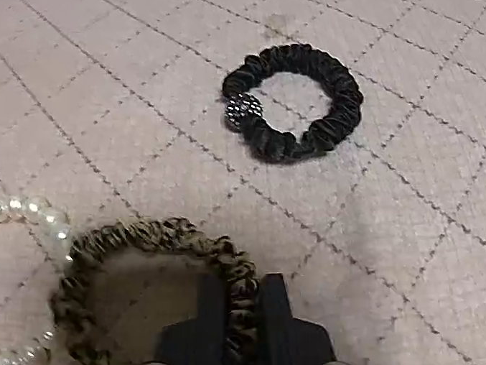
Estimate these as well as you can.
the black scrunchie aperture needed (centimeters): 5.0
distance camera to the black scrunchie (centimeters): 15.1
